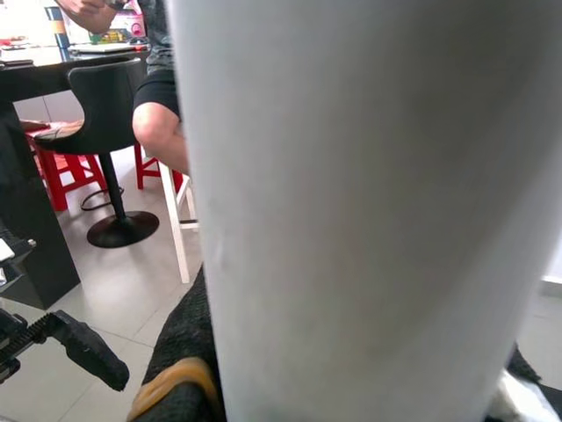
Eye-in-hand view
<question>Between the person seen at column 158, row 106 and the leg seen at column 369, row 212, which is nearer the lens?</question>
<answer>The leg</answer>
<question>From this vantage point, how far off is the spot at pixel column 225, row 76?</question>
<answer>~4.8 centimetres</answer>
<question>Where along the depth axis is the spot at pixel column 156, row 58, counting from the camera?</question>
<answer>~107.7 centimetres</answer>
